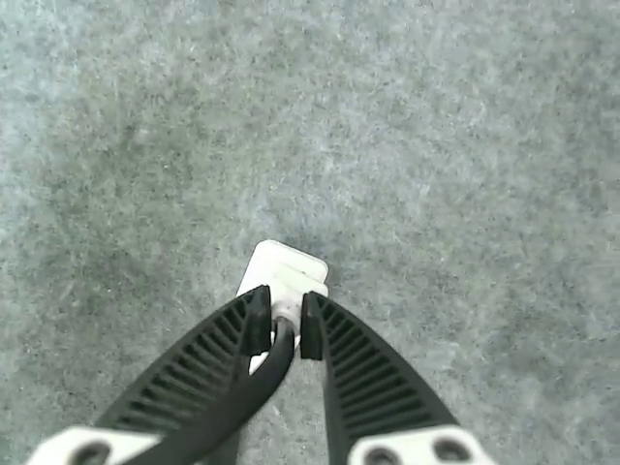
measured depth of the spot at (376, 30) - 7.5 in
larger camera distance the spot at (405, 428) or the spot at (280, 108) - the spot at (280, 108)
camera depth of the spot at (401, 328) - 7.2 in
sensor-to-spot at (104, 146) distance - 7.6 in
distance from camera to the spot at (158, 233) - 7.5 in
the spot at (446, 118) depth value - 7.4 in
the spot at (401, 328) / the spot at (104, 146) distance - 6.0 in
